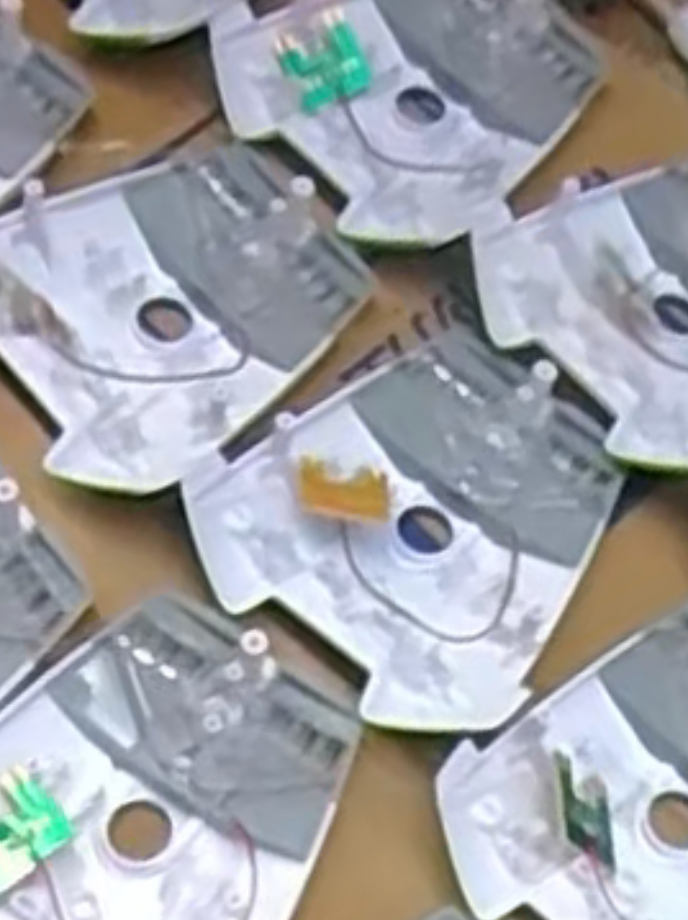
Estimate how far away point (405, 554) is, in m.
0.420
